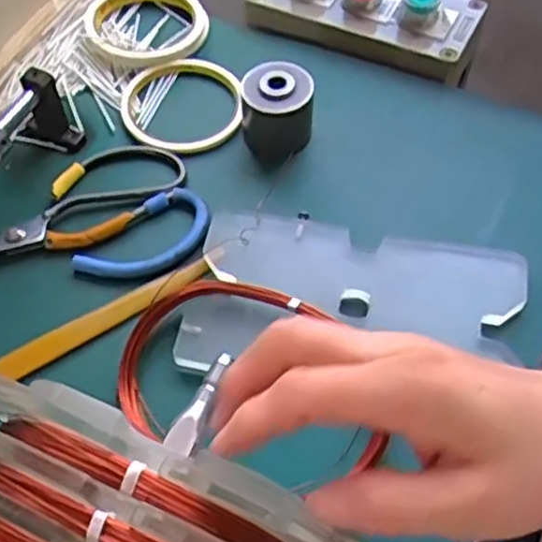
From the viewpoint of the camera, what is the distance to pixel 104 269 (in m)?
0.449

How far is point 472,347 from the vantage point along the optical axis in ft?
1.383

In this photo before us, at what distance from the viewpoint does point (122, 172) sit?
49.8 centimetres

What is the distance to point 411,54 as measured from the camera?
550mm

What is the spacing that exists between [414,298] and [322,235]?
0.070 meters

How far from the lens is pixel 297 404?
0.229 m

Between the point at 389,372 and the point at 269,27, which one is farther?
the point at 269,27

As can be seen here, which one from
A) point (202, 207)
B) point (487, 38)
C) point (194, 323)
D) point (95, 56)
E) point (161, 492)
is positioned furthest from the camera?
point (487, 38)

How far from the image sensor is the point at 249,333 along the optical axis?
421 millimetres

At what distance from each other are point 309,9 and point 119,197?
8.68 inches

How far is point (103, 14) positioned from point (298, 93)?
0.200 m

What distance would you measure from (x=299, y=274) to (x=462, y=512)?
252mm

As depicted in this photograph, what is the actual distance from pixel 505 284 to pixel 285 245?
13.5 centimetres

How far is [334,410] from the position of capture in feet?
0.740

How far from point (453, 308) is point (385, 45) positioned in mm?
223

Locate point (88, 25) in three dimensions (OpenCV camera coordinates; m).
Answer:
(-0.140, -0.187, 0.565)

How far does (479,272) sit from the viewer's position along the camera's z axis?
17.66 inches

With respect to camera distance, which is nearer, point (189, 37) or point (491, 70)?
point (189, 37)

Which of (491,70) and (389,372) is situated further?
(491,70)

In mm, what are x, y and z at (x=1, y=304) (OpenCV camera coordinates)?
(-170, 21, 451)

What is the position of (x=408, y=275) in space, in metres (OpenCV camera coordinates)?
(0.082, 0.003, 0.439)

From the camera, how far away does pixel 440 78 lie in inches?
21.81

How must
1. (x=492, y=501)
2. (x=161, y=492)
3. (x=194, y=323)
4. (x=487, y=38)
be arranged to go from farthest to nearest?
(x=487, y=38), (x=194, y=323), (x=161, y=492), (x=492, y=501)
